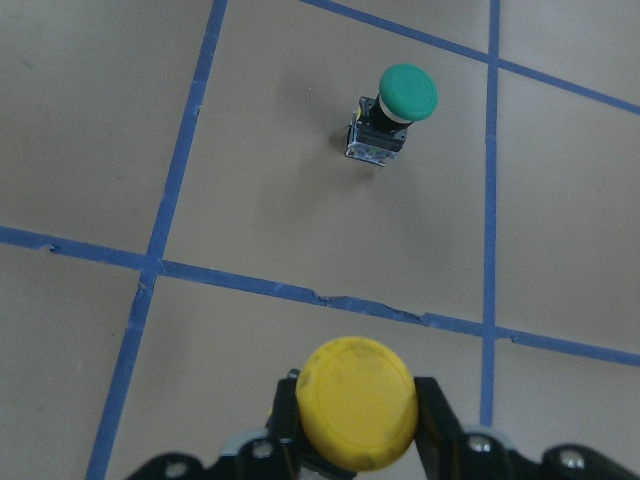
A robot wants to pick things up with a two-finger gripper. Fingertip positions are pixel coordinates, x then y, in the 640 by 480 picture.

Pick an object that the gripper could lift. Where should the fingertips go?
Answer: [[349, 101], [431, 126]]

